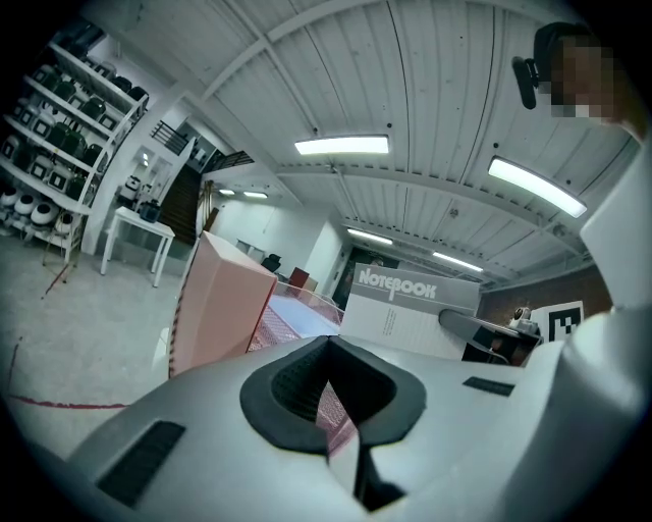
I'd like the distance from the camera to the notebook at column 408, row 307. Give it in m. 0.21
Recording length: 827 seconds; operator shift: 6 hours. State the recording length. The recording length is 827 seconds.
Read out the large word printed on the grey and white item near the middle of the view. The large word printed on it is "NOTEBOOK".
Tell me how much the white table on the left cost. I can't tell what the white table cost from a photo.
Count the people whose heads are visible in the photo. There is one person, at the upper right.
